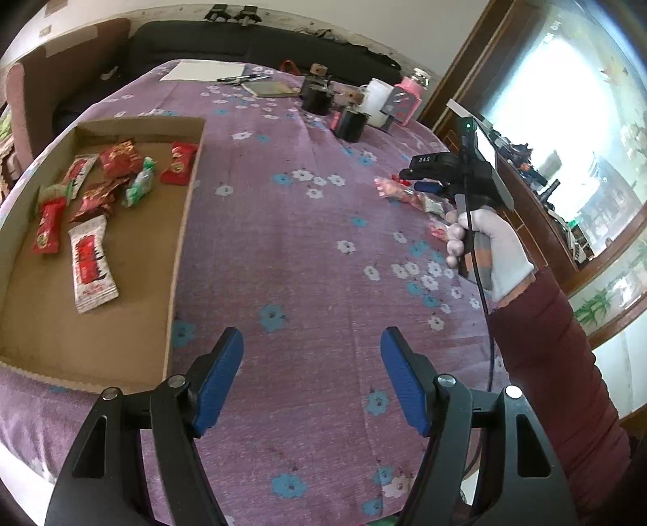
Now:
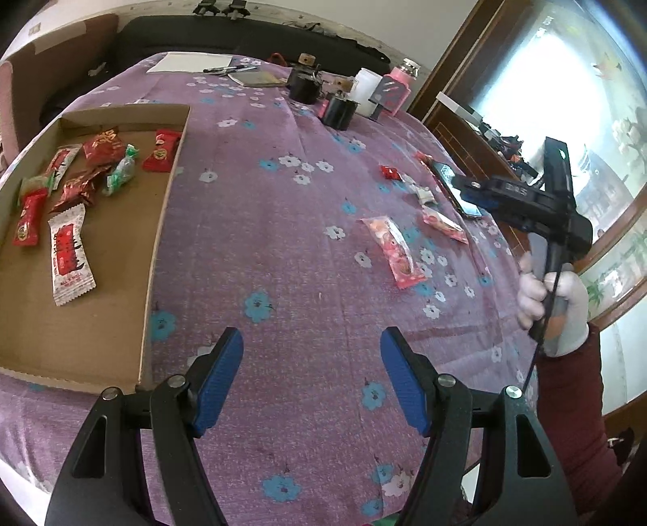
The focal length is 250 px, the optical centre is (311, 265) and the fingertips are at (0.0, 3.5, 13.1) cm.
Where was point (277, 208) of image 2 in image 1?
[291, 222]
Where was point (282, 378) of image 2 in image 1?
[293, 385]
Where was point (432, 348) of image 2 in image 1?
[436, 359]
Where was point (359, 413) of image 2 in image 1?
[363, 418]
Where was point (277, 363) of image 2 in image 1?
[289, 370]
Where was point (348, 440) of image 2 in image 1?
[352, 443]
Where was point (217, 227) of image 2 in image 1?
[233, 240]
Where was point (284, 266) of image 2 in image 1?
[297, 279]
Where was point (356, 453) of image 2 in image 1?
[359, 455]
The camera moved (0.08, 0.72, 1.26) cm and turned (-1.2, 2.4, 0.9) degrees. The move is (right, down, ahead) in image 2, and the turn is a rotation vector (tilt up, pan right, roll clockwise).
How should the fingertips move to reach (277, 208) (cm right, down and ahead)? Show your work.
In image 1: (291, 222)
Lens distortion: small
Without the rotation = (291, 222) rotated by (1.2, -2.4, -0.9) degrees = (280, 217)
Disparity in y = 217 - 208 = 9 px, too small to triangulate
Estimated depth: about 23.6 cm
Right of the camera: about -3.3 cm
Down from the camera: about -5.6 cm
Offset = (right, down, depth) - fingertips = (-3.3, -5.6, 23.6) - (0.0, 3.5, 13.1) = (-3.3, -9.1, 10.5) cm
Between the fingers? no
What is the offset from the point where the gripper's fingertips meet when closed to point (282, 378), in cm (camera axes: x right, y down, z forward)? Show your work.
In image 1: (293, 385)
Lens distortion: small
Without the rotation = (293, 385) rotated by (1.2, -2.4, -0.9) degrees = (285, 379)
Disparity in x = 285 - 282 = 3 px, too small to triangulate
Estimated depth: about 15.2 cm
Right of the camera: about -2.0 cm
Down from the camera: about 7.4 cm
Offset = (right, down, depth) - fingertips = (-2.0, 7.4, 15.2) - (0.0, 3.5, 13.1) = (-2.0, 3.9, 2.1) cm
Between the fingers? no
